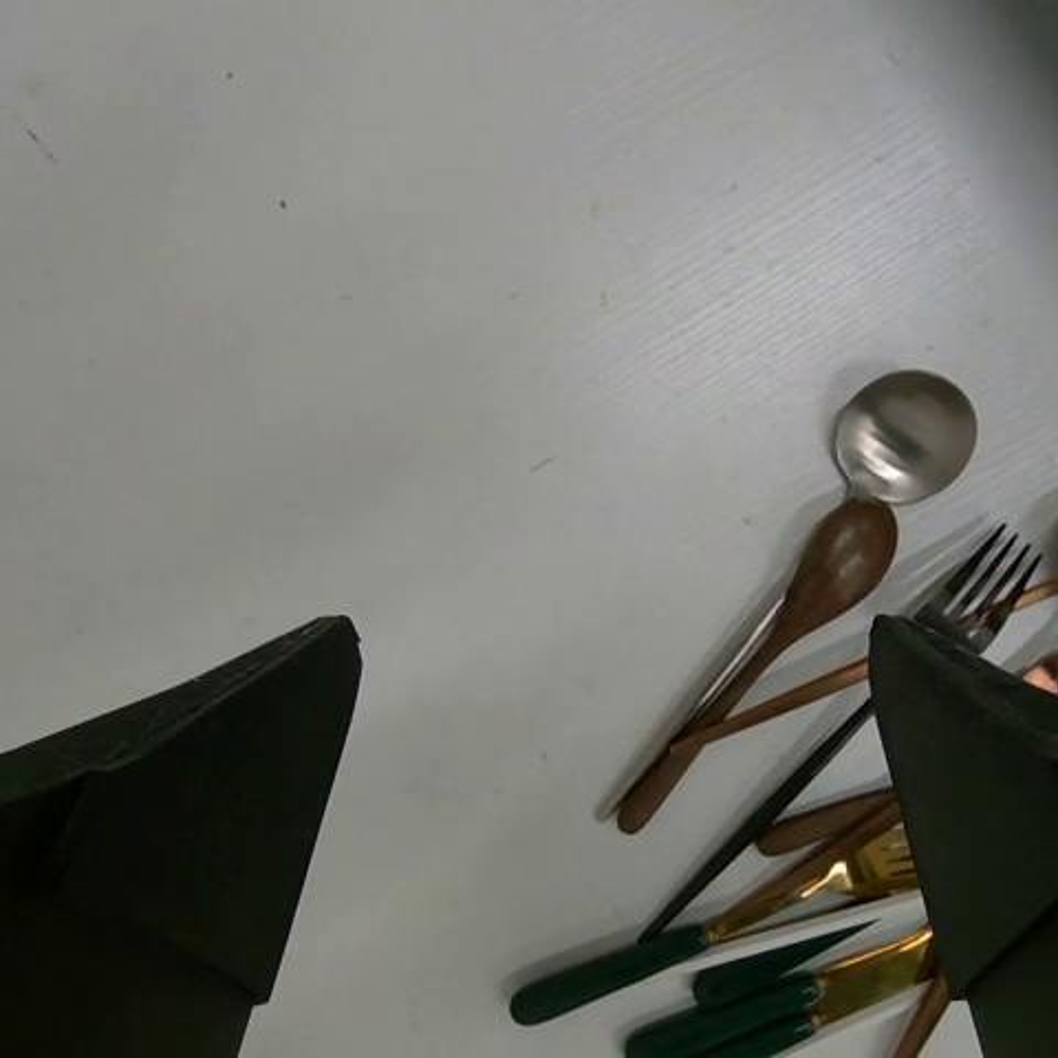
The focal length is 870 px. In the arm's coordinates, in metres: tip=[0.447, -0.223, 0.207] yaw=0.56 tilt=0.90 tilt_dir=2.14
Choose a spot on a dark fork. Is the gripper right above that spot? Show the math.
Dark fork: pixel (975, 600)
Where the gripper would land: (632, 588)
Gap right in the picture ~ 0.131 m
Gap up in the picture ~ -0.005 m
Picture right, in the arm's axes = (cos(yaw), sin(yaw)) = (cos(0.56), sin(0.56)) = (0.847, 0.531)
Picture up, in the arm's axes = (-sin(yaw), cos(yaw)) = (-0.531, 0.847)
Move = gap right * picture right + gap up * picture up = 0.131 * (0.847, 0.531) + (-0.005) * (-0.531, 0.847) = (0.114, 0.065) m
New position = tip + move = (0.447, -0.223) + (0.114, 0.065) = (0.561, -0.158) m
Distance to move = sqrt(0.114**2 + 0.065**2) = 0.131 m
Lined up (within 0.02 m)? 0.131 >= 0.02, so no
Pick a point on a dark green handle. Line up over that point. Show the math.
Dark green handle: pixel (598, 979)
Where the gripper would land: (632, 588)
Gap right in the picture ~ -0.015 m
Gap up in the picture ~ -0.154 m
Picture right, in the arm's axes = (cos(yaw), sin(yaw)) = (cos(0.56), sin(0.56)) = (0.847, 0.531)
Picture up, in the arm's axes = (-sin(yaw), cos(yaw)) = (-0.531, 0.847)
Move = gap right * picture right + gap up * picture up = -0.015 * (0.847, 0.531) + (-0.154) * (-0.531, 0.847) = (0.069, -0.138) m
New position = tip + move = (0.447, -0.223) + (0.069, -0.138) = (0.516, -0.361) m
Distance to move = sqrt(0.069**2 + (-0.138)**2) = 0.154 m
Already lined up (within 0.02 m)? 0.154 >= 0.02, so no
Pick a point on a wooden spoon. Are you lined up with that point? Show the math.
Wooden spoon: pixel (847, 556)
Where the gripper would land: (632, 588)
Gap right in the picture ~ 0.080 m
Gap up in the picture ~ 0.011 m
Picture right, in the arm's axes = (cos(yaw), sin(yaw)) = (cos(0.56), sin(0.56)) = (0.847, 0.531)
Picture up, in the arm's axes = (-sin(yaw), cos(yaw)) = (-0.531, 0.847)
Move = gap right * picture right + gap up * picture up = 0.080 * (0.847, 0.531) + 0.011 * (-0.531, 0.847) = (0.062, 0.052) m
New position = tip + move = (0.447, -0.223) + (0.062, 0.052) = (0.509, -0.171) m
Distance to move = sqrt(0.062**2 + 0.052**2) = 0.081 m
Lined up (within 0.02 m)? 0.081 >= 0.02, so no
